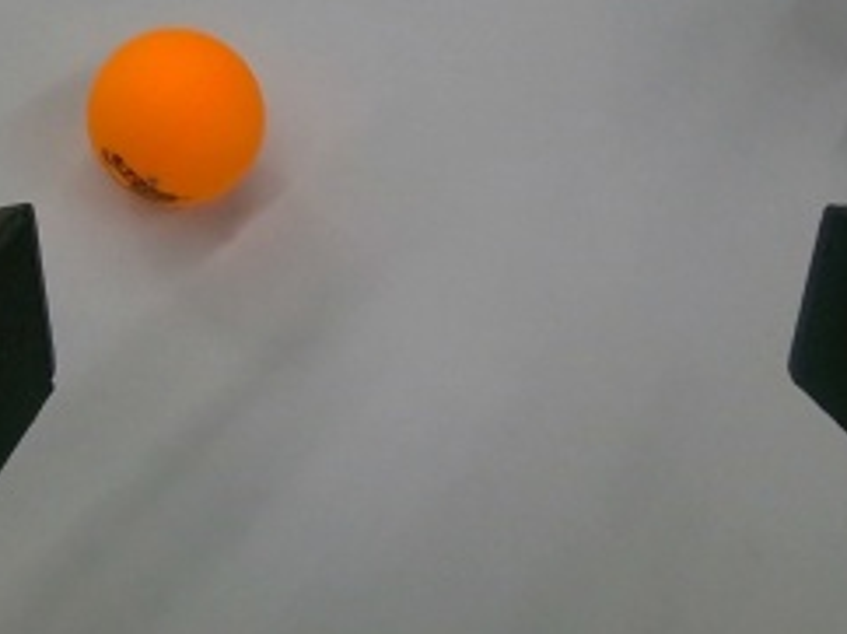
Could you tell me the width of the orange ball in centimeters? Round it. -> 4 centimetres.
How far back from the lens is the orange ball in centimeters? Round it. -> 16 centimetres.
